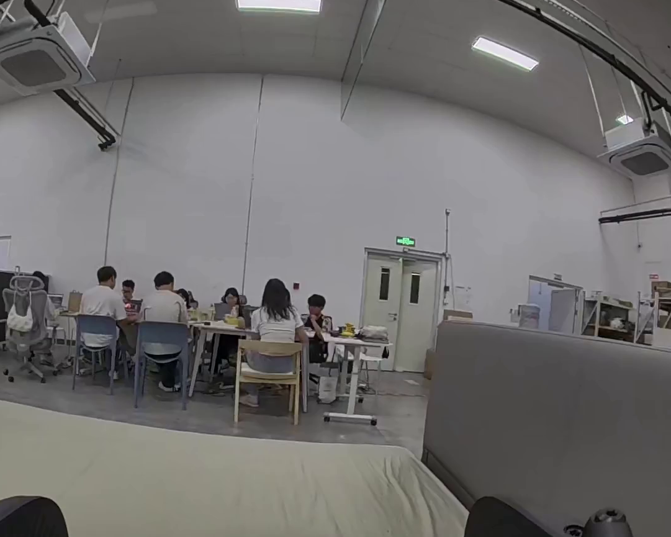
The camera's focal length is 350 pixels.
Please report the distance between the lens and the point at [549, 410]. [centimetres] 65.4 centimetres or so.
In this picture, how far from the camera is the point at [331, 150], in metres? It's 6.587 metres away.
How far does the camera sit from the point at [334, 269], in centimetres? That's 639.2 centimetres.
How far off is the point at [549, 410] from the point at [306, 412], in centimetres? Just about 304.6 centimetres.
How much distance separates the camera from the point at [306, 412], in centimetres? 336.4 centimetres from the camera.
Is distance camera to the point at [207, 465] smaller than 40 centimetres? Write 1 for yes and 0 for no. 0
